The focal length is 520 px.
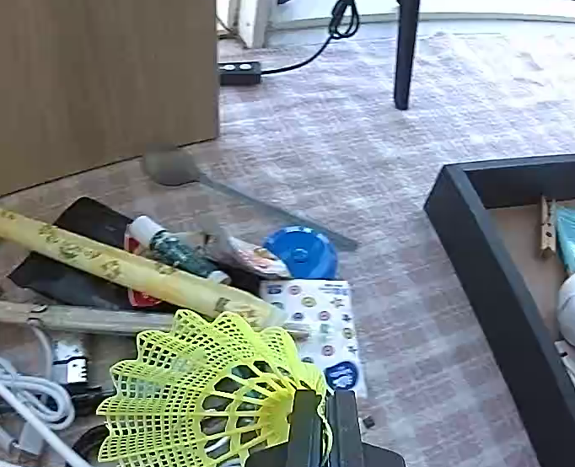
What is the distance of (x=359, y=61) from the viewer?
1.460ft

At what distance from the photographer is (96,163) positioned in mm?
361

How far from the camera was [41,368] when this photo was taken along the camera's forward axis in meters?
0.268

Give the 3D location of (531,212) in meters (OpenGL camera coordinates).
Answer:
(0.188, 0.018, -0.369)

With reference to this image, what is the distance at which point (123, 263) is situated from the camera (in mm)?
281

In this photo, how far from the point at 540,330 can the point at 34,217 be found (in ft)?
1.104

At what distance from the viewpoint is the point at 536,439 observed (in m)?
0.269

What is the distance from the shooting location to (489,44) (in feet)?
1.667

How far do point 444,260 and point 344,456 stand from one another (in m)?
0.272

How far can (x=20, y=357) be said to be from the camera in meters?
0.271

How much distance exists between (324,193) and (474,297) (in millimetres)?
124

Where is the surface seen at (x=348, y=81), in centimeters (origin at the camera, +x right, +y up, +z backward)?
(5.0, 13.0, -42.5)

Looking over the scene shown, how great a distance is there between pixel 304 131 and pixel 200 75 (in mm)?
93

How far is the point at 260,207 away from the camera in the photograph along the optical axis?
0.348m

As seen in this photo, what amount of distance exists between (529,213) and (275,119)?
0.210 meters

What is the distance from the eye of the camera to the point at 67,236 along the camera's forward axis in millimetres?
293

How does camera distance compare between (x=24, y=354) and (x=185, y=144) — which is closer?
(x=24, y=354)

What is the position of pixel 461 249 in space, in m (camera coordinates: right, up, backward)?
(0.115, -0.010, -0.330)

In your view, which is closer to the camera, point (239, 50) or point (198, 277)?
point (198, 277)

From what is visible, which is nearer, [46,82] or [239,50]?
[46,82]

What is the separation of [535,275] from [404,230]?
0.101m
